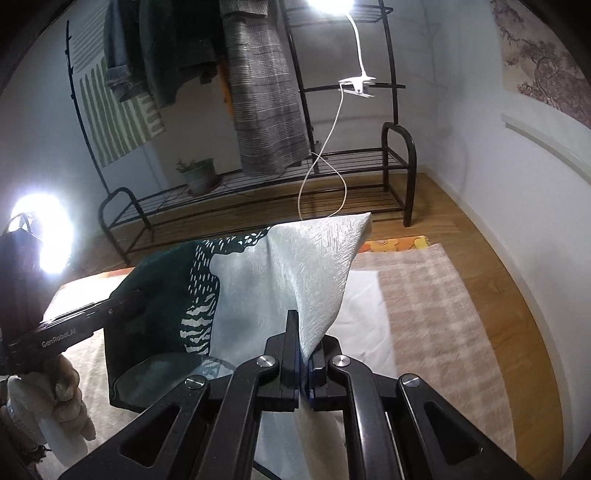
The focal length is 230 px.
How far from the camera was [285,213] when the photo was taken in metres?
1.043

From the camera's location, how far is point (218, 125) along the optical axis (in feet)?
3.422

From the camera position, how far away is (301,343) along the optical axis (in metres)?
0.091

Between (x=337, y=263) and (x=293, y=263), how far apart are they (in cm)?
2.7

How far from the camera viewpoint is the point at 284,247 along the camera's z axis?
0.437 ft

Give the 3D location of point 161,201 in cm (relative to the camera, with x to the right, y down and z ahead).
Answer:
(-72.2, -29.4, 102.1)

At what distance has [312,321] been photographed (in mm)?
94

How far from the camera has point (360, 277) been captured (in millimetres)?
248

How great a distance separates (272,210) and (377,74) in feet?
2.980

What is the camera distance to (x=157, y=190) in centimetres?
128.3

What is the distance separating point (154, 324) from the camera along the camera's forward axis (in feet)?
0.573

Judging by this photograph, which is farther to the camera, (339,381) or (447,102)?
(447,102)

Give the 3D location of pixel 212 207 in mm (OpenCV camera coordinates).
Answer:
(-490, -284, 1216)

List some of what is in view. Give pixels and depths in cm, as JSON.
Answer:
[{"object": "blanket", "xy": [425, 295], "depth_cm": 26.4}, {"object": "metal rack", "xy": [399, 159], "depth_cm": 78.0}]

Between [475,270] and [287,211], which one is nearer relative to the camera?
[475,270]

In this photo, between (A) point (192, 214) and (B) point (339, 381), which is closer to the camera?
(B) point (339, 381)

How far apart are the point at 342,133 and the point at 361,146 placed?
131 millimetres

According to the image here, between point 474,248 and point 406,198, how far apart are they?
1.155 feet
